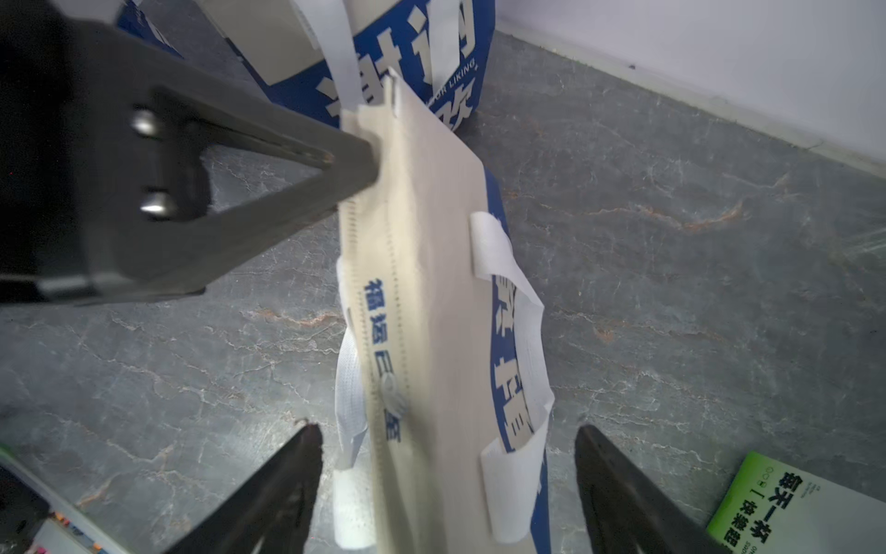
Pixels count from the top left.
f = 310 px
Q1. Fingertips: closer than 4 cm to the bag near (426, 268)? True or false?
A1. false

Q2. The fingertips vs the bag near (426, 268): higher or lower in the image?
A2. lower

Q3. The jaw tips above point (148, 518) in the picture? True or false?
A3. true

